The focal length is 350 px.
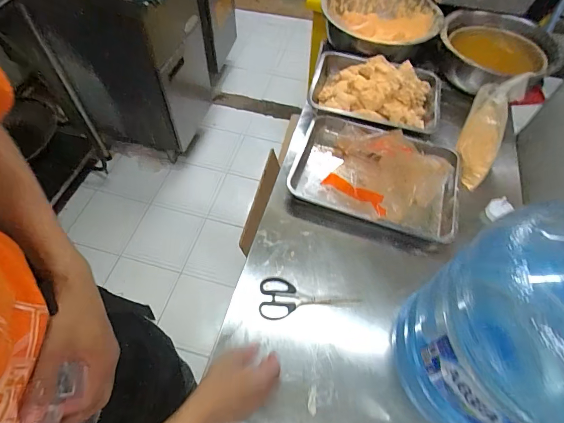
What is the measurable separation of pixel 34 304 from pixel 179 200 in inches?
55.19

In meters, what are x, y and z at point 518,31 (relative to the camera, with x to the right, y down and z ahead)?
(0.785, -0.598, 1.147)

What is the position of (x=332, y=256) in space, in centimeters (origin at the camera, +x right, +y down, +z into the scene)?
(11.0, 9.9, 75.1)

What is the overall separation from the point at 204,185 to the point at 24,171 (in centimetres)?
135.8

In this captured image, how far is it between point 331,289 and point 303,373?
0.17 metres

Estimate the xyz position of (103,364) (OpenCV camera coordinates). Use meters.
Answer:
(-0.192, 0.165, 0.372)

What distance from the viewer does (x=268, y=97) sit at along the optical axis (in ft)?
6.75

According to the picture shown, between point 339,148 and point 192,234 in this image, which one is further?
point 192,234

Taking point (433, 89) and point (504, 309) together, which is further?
point (433, 89)

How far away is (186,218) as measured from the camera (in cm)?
165.3

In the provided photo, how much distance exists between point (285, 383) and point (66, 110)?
1.53 meters

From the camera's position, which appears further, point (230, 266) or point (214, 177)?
point (214, 177)

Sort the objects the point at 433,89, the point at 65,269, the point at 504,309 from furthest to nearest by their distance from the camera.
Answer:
the point at 433,89 > the point at 504,309 > the point at 65,269

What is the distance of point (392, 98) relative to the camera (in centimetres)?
91.3

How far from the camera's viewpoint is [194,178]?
173.7cm

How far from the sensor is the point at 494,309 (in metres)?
0.47

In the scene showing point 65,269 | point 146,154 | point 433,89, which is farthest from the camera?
point 146,154

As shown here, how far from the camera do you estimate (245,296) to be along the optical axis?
0.68m

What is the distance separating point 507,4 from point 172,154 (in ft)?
4.77

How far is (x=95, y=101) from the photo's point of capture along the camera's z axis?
159.5cm

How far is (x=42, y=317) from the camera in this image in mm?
329

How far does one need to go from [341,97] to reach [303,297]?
563 millimetres

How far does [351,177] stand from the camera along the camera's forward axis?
2.554 feet
